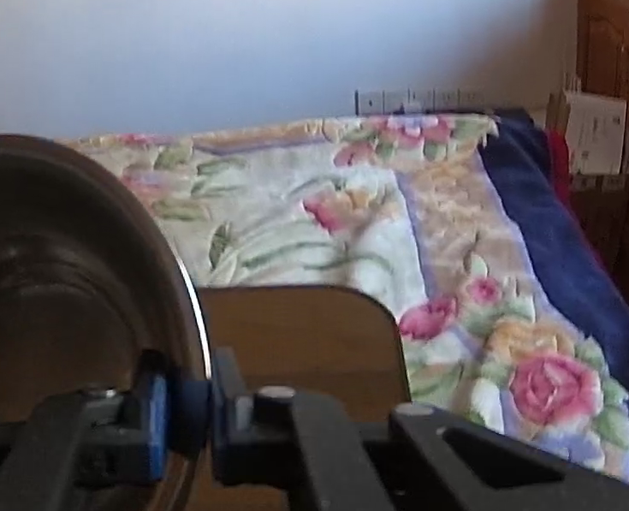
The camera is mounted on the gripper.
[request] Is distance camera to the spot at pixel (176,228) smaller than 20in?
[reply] no
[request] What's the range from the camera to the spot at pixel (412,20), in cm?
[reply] 186.1
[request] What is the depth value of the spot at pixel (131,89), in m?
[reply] 1.957
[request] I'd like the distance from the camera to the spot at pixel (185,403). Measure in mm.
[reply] 123
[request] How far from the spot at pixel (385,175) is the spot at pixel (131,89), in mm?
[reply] 1179
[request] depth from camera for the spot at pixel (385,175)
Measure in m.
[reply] 1.110
